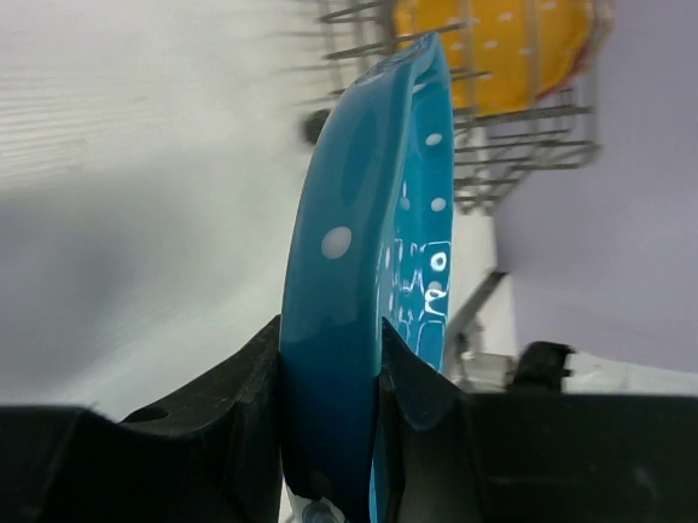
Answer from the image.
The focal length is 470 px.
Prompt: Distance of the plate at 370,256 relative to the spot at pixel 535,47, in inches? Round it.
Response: Just about 19 inches.

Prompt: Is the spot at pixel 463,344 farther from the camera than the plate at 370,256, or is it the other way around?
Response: The spot at pixel 463,344, I'd say.

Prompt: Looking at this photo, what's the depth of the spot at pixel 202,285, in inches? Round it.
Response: Close to 13 inches.

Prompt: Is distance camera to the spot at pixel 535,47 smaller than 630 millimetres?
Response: Yes

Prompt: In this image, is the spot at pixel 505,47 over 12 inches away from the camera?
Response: Yes

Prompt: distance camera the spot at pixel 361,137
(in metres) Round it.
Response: I'd estimate 0.12 metres.

